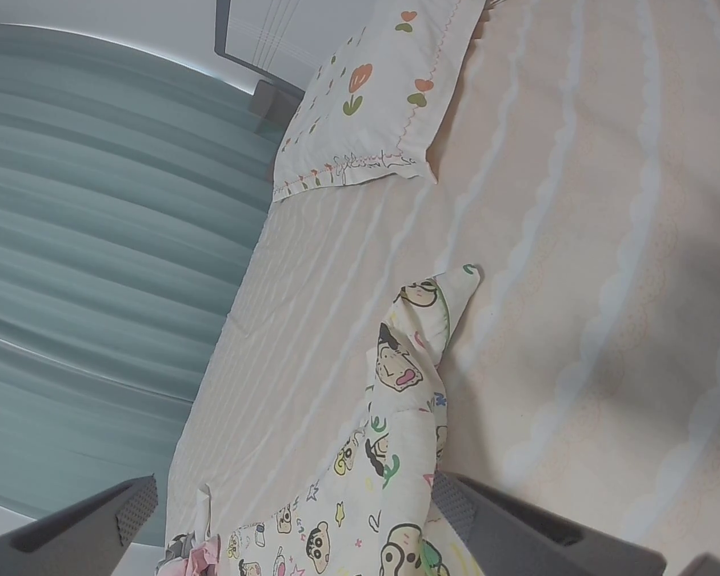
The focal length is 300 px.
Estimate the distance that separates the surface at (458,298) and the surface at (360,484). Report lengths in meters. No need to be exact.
I'd say 0.17 m.
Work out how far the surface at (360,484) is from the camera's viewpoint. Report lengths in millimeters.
I'd say 226 mm.
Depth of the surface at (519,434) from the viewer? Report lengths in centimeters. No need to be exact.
17 cm, roughly.
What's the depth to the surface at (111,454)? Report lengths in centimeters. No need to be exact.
Close to 122 cm.
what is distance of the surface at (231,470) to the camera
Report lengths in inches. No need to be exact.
Roughly 20 in.
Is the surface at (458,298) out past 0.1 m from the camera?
yes
